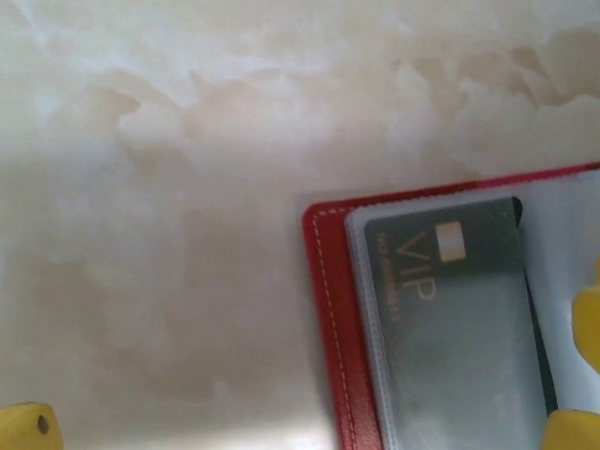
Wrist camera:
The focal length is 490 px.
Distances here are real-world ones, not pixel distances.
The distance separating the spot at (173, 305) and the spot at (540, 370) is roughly 4 inches.
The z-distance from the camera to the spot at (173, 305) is 5 inches.
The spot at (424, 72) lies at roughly 6 inches from the camera.
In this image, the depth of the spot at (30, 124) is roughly 5 inches.
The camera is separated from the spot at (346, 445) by 5 inches.
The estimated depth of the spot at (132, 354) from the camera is 5 inches.
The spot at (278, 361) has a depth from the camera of 5 inches.
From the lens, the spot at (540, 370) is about 6 inches away.
